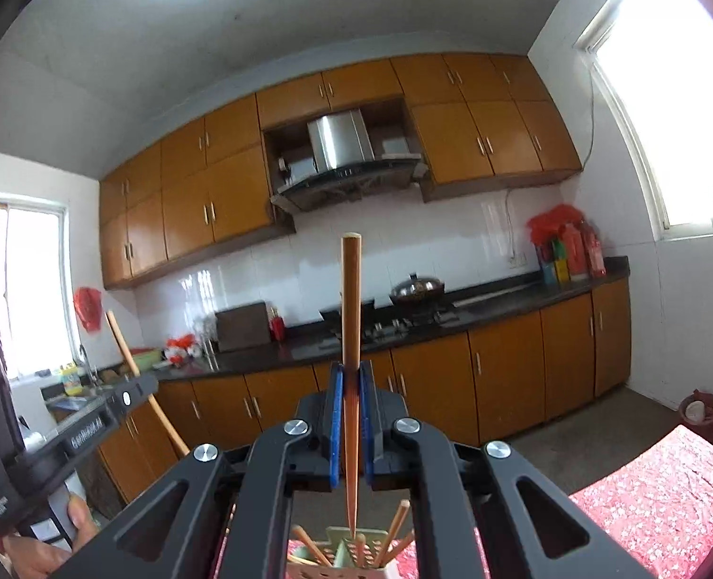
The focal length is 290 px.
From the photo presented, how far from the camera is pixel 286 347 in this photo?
162.3cm

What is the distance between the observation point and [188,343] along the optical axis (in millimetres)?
1922

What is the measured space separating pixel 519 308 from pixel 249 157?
171.1cm

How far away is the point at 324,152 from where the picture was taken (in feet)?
5.172

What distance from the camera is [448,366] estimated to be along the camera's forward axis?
1.298 m

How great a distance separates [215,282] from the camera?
1990 mm

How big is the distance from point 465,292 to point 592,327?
0.862 meters

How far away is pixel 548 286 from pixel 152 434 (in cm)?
264.1

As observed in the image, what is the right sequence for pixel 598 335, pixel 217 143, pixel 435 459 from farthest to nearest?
pixel 217 143 > pixel 598 335 > pixel 435 459

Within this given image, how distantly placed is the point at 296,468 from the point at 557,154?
207.7 centimetres

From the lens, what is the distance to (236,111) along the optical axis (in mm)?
1553

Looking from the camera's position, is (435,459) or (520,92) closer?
(435,459)

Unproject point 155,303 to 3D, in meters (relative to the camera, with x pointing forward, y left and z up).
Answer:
(2.055, 1.695, -0.108)

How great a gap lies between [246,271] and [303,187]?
820mm

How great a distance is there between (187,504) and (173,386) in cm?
180.8

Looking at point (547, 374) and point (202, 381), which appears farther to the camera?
point (202, 381)

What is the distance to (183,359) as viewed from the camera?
1821 millimetres

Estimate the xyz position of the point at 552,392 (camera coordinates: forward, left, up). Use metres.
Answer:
(1.257, -1.072, -0.550)

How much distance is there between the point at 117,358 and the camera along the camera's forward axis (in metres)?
1.715

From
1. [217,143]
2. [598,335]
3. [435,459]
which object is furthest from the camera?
[217,143]

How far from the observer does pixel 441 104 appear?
1454 millimetres

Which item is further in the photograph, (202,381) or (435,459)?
(202,381)

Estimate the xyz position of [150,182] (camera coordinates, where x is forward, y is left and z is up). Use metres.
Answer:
(1.621, 1.473, 0.782)
